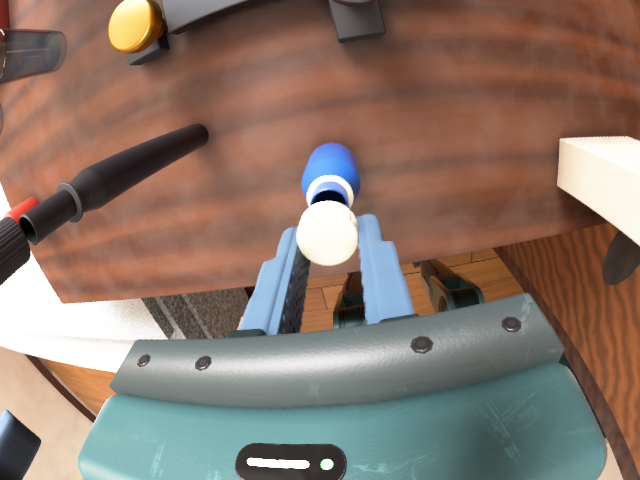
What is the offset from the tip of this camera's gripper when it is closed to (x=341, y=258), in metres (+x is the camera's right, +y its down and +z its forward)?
(0.003, 0.010, -0.017)

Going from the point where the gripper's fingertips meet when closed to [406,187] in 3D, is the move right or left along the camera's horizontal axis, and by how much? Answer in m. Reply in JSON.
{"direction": "right", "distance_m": 0.068}

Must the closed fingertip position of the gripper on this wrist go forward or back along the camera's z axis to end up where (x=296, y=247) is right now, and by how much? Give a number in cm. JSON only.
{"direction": "back", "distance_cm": 2.1}

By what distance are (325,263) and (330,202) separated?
2.8 cm

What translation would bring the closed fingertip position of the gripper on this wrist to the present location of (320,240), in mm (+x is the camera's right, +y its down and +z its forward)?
(-6, 1, -21)

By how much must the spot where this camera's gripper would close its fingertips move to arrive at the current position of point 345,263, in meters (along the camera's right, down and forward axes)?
(0.018, 0.024, 0.135)

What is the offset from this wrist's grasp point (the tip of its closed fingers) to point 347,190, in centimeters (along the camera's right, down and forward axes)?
(1.0, -2.8, 1.9)

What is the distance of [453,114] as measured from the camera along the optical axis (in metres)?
0.210

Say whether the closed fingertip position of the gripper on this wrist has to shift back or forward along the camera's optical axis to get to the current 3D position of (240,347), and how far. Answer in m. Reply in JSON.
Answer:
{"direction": "back", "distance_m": 0.086}

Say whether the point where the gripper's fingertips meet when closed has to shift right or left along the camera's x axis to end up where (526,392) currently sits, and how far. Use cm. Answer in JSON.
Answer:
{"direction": "right", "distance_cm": 2.9}

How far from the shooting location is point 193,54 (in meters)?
0.196

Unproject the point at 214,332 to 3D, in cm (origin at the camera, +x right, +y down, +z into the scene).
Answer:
(-24.6, 21.6, 63.7)

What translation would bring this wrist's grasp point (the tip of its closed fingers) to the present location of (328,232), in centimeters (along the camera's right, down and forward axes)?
(-0.3, -0.2, -2.3)

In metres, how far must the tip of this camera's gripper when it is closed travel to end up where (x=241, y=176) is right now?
0.134

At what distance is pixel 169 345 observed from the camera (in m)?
0.071

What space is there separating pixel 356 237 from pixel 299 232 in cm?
2.5

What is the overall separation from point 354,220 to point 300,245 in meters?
0.027

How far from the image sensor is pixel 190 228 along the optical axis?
0.913 ft

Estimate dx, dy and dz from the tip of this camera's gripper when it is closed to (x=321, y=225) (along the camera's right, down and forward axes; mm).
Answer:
(-6, -5, -25)

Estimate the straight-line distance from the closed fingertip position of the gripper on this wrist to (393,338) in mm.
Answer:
96
